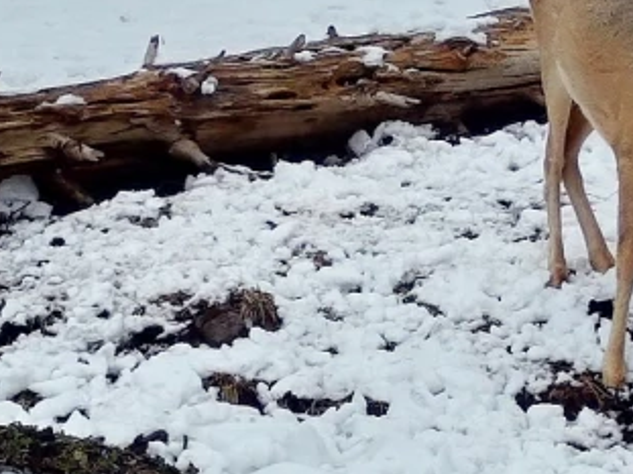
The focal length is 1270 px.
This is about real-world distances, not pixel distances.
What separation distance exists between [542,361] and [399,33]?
8.54 feet

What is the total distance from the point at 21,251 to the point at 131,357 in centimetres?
125

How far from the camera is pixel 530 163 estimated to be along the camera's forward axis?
20.6 feet

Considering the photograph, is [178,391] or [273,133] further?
[273,133]

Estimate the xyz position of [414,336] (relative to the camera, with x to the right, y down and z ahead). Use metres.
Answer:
(0.37, 0.37, 4.78)

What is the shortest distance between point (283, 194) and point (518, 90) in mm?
1475

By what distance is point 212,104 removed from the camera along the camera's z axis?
6.34 meters

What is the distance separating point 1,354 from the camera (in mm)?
4842

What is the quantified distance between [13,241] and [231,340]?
1.55 metres

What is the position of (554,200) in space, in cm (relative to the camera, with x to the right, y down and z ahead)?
(100, -15, 526)

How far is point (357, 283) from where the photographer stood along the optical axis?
517 cm

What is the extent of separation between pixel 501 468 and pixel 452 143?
2820 mm

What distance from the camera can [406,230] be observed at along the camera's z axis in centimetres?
561

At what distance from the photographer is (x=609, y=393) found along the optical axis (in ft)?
14.4

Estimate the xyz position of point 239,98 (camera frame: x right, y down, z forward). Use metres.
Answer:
(-0.38, -0.69, 6.35)

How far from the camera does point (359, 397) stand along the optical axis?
174 inches

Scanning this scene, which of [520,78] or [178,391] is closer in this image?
[178,391]

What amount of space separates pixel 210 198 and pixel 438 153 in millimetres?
1201

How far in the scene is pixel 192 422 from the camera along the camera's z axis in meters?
4.26

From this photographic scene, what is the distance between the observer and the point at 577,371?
14.9ft

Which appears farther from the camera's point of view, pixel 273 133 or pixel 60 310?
pixel 273 133
